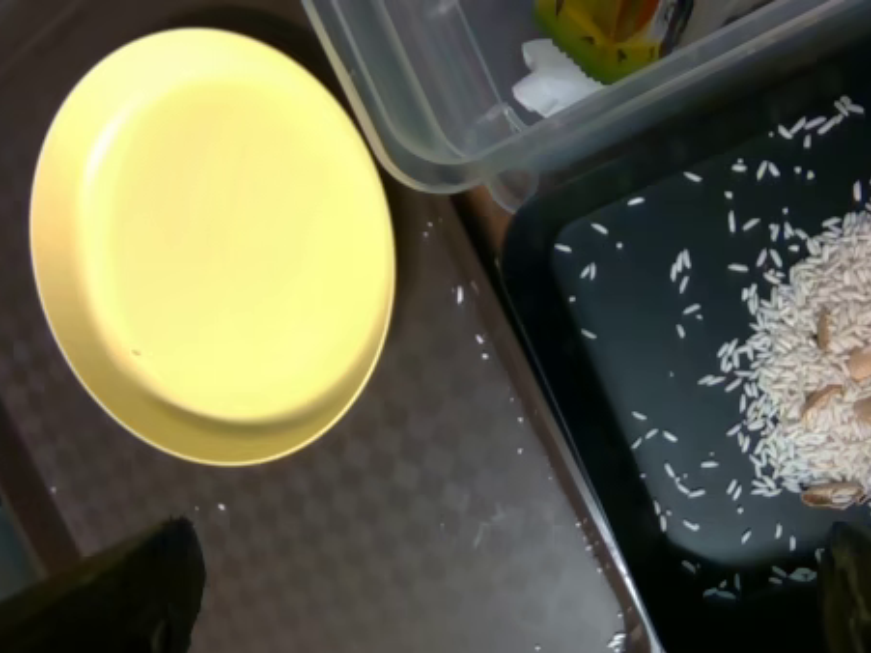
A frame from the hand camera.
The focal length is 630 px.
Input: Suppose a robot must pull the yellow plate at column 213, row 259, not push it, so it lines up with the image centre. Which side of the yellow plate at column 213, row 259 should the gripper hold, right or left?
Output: Right.
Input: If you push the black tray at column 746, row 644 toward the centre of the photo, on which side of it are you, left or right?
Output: Right.
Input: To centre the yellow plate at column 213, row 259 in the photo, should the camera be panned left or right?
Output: Left.
